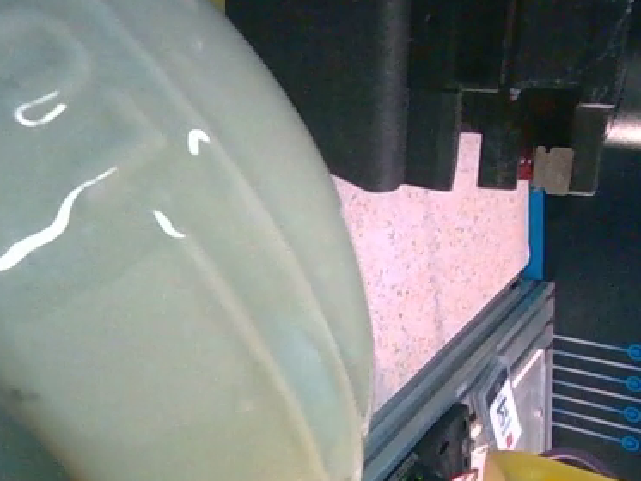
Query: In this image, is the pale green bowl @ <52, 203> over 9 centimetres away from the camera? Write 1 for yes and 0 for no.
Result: 0
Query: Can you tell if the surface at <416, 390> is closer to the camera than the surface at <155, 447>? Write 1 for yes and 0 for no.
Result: 0
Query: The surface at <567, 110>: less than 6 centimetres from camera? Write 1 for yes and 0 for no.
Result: 0
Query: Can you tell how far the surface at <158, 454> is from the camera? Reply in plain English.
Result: The surface at <158, 454> has a depth from the camera of 6.2 centimetres.
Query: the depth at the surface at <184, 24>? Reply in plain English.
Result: The range from the camera to the surface at <184, 24> is 7.1 centimetres.
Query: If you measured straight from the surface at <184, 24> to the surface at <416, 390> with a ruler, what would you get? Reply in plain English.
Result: The surface at <416, 390> lies at a distance from the surface at <184, 24> of about 43.1 centimetres.
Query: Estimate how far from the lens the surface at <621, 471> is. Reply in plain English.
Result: The distance between the lens and the surface at <621, 471> is 71.9 centimetres.
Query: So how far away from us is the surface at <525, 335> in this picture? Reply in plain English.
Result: The estimated depth of the surface at <525, 335> from the camera is 63.9 centimetres.
